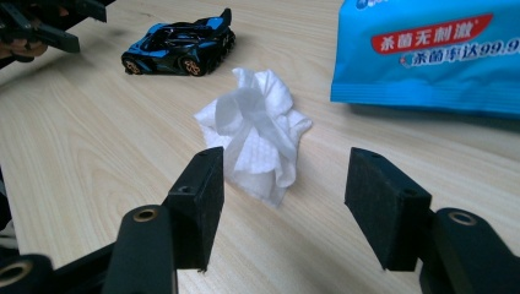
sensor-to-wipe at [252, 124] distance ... 15.1 cm.
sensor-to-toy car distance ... 25.3 cm.
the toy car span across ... 5.4 cm.
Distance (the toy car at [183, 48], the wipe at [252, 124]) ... 14.7 cm.
